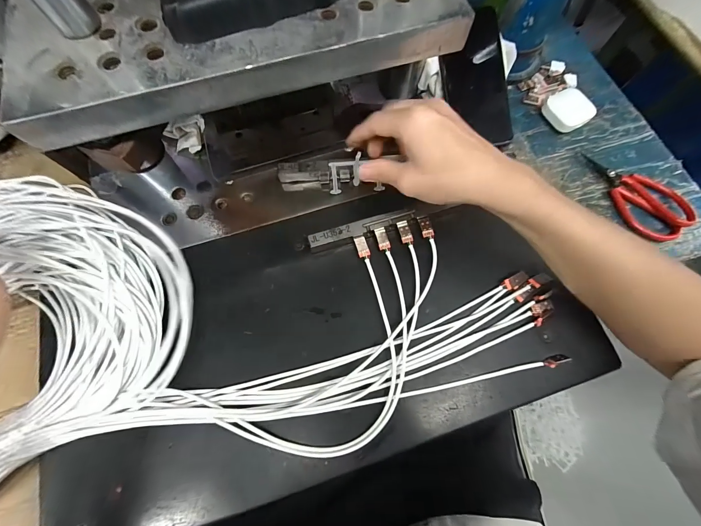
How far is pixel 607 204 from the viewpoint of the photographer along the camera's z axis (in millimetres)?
337

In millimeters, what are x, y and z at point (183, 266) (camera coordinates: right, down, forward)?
(-169, 3, 298)

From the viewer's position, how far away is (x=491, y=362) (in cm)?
28.7

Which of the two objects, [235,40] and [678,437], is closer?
[235,40]

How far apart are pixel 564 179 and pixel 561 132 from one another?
0.217 ft

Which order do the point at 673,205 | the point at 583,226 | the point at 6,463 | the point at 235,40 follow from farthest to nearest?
the point at 673,205 > the point at 6,463 > the point at 583,226 > the point at 235,40

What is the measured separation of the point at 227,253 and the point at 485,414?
307mm

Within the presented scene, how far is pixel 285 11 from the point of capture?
17.9 centimetres

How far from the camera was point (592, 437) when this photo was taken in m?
0.833

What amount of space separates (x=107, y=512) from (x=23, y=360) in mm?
195

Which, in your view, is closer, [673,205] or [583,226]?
[583,226]

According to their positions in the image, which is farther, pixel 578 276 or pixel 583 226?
pixel 578 276

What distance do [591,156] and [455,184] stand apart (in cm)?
24.7

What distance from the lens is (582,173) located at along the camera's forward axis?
35.0cm

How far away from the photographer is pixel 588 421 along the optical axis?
0.851m

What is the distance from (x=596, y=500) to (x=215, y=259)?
93.3cm

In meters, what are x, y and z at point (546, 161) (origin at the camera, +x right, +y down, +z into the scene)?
(0.238, -0.123, 0.356)

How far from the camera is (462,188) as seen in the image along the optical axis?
0.786ft

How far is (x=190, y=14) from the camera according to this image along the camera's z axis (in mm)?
164

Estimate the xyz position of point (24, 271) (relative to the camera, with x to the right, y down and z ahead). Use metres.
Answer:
(-0.315, 0.008, 0.284)

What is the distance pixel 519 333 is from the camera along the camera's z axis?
293 mm

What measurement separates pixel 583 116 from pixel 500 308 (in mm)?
264

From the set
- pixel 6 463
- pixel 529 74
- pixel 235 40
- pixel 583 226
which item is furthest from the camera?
pixel 529 74
